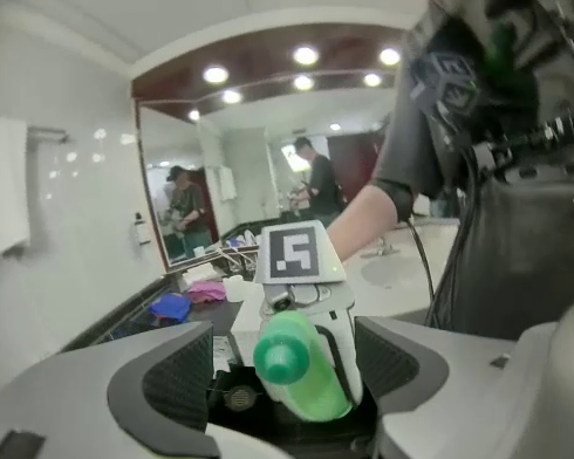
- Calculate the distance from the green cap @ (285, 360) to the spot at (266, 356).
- about 1 cm
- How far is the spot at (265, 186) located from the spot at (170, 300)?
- about 200 cm
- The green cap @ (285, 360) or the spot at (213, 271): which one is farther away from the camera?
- the spot at (213, 271)
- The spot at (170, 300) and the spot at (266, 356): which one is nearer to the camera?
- the spot at (266, 356)
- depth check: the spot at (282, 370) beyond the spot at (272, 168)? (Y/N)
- N
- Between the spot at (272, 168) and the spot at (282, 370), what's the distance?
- about 254 cm
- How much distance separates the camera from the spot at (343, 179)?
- about 230 cm
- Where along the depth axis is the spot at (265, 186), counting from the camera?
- about 246 cm
